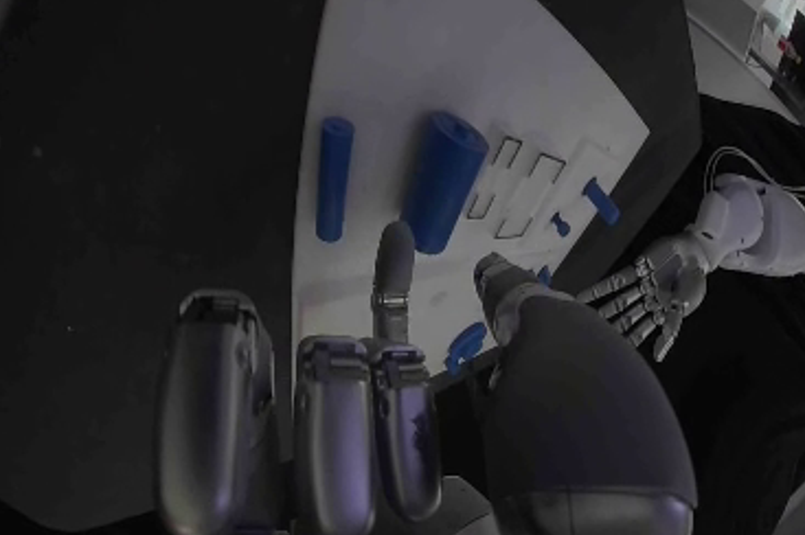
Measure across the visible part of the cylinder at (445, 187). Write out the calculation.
Physical size ≈ 3.0 cm
Endpoints: (410, 172), (467, 197)
Size in pixels = √((467 - 410)² + (197 - 172)²) = 62 px
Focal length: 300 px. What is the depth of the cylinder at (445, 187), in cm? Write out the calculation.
Depth = focal length × physical size / size in pixels = 300 × 3.0 / 62 = 14.5 cm
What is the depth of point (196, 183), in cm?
9.4
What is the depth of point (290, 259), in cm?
15.6
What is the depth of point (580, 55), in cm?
15.9
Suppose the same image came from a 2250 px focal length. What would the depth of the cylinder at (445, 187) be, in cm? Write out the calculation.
Depth = focal length × physical size / size in pixels = 2250 × 3.0 / 62 = 108.9 cm
